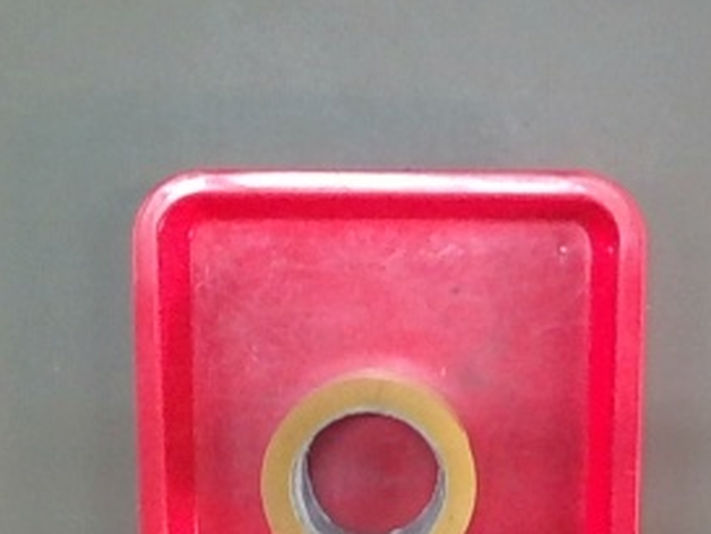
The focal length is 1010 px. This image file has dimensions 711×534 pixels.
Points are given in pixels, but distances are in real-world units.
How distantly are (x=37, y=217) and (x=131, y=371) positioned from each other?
9.7 centimetres

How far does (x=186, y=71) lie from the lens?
559 mm

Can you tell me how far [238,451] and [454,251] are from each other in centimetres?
16.3

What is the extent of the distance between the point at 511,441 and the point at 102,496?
0.757 feet

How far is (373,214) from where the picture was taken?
547mm

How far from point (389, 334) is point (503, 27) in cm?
17.5

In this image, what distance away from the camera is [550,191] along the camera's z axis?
522 millimetres

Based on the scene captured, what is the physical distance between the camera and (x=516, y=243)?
54.4 centimetres

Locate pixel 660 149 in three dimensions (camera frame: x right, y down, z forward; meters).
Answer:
(0.164, -0.062, 0.539)

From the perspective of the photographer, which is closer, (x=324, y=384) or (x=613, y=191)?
(x=613, y=191)

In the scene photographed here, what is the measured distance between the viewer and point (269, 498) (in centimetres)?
50.7

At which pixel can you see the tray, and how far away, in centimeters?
(503,342), 54.6 centimeters

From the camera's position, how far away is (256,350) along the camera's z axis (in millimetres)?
557

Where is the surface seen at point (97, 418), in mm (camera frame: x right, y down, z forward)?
(-142, 85, 566)

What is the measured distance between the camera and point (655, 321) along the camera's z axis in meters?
0.54

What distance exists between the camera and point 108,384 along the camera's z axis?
0.56m

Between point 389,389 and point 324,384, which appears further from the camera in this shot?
point 324,384
